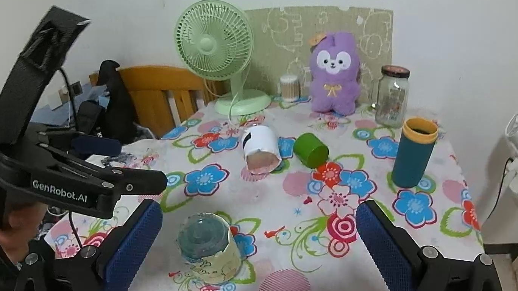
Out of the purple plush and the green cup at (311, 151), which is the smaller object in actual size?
The green cup.
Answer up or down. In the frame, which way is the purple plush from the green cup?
Up.
